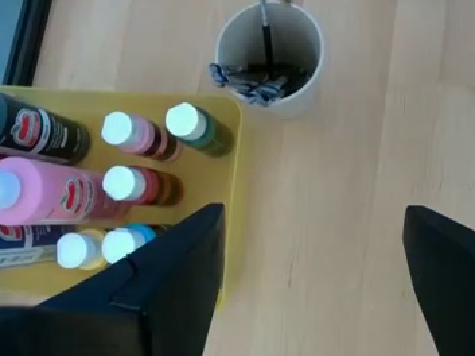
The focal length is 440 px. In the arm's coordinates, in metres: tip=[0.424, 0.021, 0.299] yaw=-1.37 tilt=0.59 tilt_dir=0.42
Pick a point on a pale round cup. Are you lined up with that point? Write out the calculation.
Pale round cup: pixel (268, 54)
Where the gripper would land: (333, 241)
Offset right in the picture ~ -0.049 m
Offset up in the picture ~ 0.153 m
Picture right, in the arm's axes = (cos(yaw), sin(yaw)) = (cos(-1.37), sin(-1.37)) = (0.199, -0.980)
Picture up, in the arm's axes = (-sin(yaw), cos(yaw)) = (0.980, 0.199)
Move = offset right * picture right + offset up * picture up = -0.049 * (0.199, -0.980) + 0.153 * (0.980, 0.199) = (0.140, 0.078) m
Goal = tip + move = (0.424, 0.021) + (0.140, 0.078) = (0.564, 0.099) m
Length of the move = sqrt(0.140**2 + 0.078**2) = 0.160 m
Lined up (within 0.02 m)? 0.160 >= 0.02, so no
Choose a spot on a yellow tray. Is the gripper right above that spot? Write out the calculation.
Yellow tray: pixel (209, 192)
Where the gripper would land: (333, 241)
Offset right in the picture ~ -0.120 m
Offset up in the picture ~ 0.048 m
Picture right, in the arm's axes = (cos(yaw), sin(yaw)) = (cos(-1.37), sin(-1.37)) = (0.199, -0.980)
Picture up, in the arm's axes = (-sin(yaw), cos(yaw)) = (0.980, 0.199)
Move = offset right * picture right + offset up * picture up = -0.120 * (0.199, -0.980) + 0.048 * (0.980, 0.199) = (0.023, 0.127) m
Goal = tip + move = (0.424, 0.021) + (0.023, 0.127) = (0.447, 0.148) m
Length of the move = sqrt(0.023**2 + 0.127**2) = 0.129 m
Lined up (within 0.02 m)? 0.129 >= 0.02, so no
